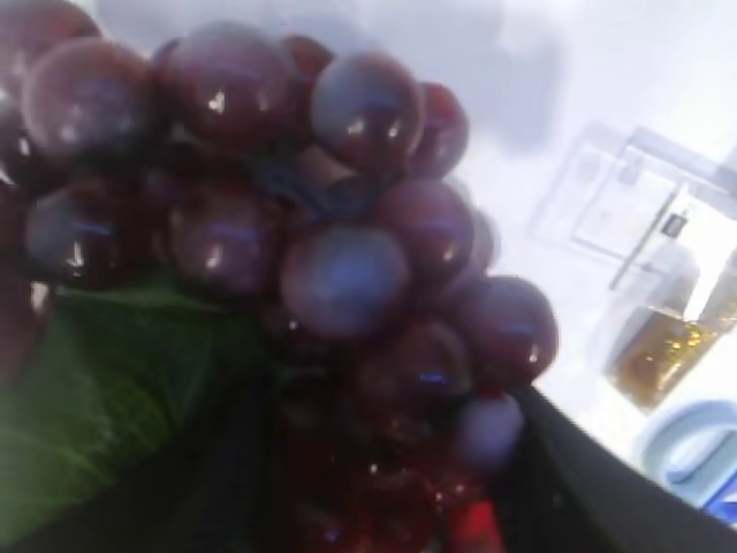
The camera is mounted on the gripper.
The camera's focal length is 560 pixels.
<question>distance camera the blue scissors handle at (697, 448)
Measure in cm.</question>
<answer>Its depth is about 18.0 centimeters.</answer>
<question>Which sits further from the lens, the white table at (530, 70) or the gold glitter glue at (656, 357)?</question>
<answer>The gold glitter glue, it's more distant.</answer>
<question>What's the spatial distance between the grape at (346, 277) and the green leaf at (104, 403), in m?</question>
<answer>Somewhere around 0.045 meters.</answer>
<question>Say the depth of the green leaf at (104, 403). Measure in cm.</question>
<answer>I'd say 9.2 centimeters.</answer>
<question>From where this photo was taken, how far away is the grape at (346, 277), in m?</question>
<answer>Looks like 0.082 meters.</answer>
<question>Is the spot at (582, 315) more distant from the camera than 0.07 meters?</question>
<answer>Yes.</answer>
